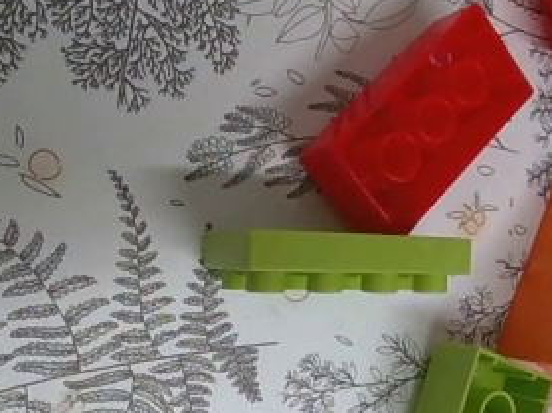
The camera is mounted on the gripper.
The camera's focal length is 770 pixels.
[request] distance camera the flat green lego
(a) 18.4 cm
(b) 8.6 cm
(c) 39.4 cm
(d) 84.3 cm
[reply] a
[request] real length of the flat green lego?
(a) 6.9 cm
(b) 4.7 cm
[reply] a
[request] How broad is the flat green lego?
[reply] 1.5 cm
